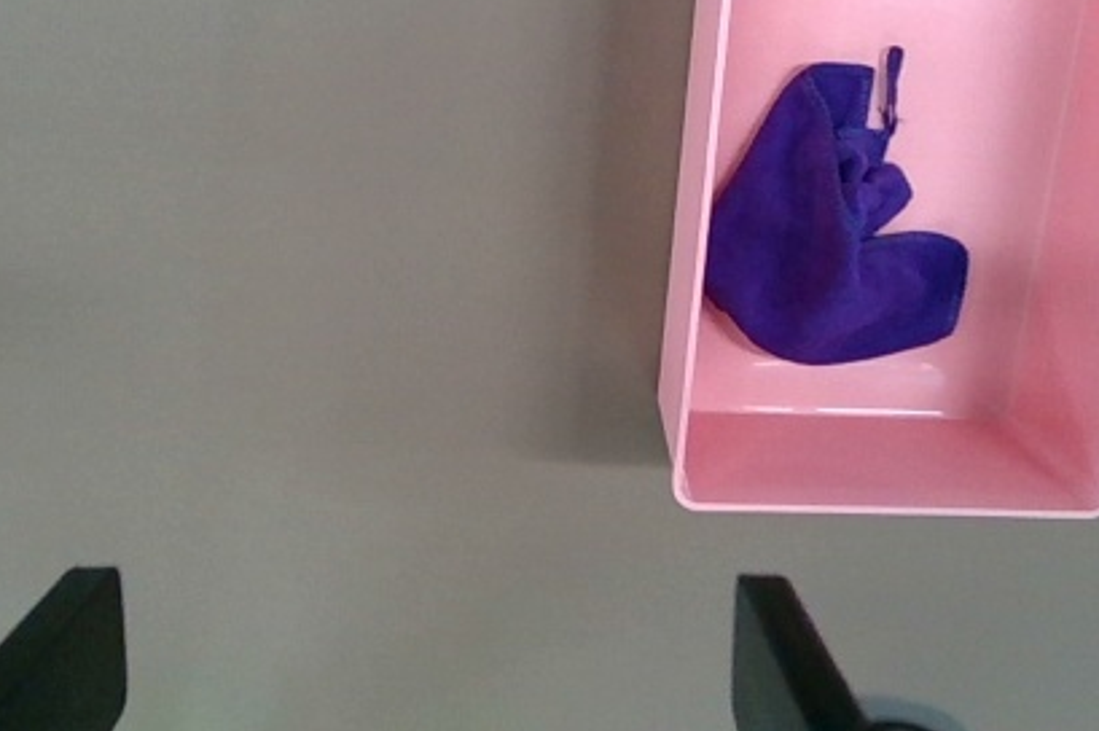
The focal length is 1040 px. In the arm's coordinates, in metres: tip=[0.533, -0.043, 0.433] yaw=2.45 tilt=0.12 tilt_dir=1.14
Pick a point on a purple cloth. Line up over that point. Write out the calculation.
Purple cloth: pixel (826, 245)
Spot straight below the gripper: (458, 151)
Error right in the picture ~ 0.200 m
Error up in the picture ~ -0.051 m
Picture right, in the arm's axes = (cos(yaw), sin(yaw)) = (cos(2.45), sin(2.45)) = (-0.770, 0.638)
Picture up, in the arm's axes = (-sin(yaw), cos(yaw)) = (-0.638, -0.770)
Move = error right * picture right + error up * picture up = 0.200 * (-0.770, 0.638) + (-0.051) * (-0.638, -0.770) = (-0.121, 0.167) m
Goal = tip + move = (0.533, -0.043) + (-0.121, 0.167) = (0.412, 0.124) m
Distance to move = sqrt((-0.121)**2 + 0.167**2) = 0.206 m
Lined up already (within 0.02 m)? 0.206 >= 0.02, so no
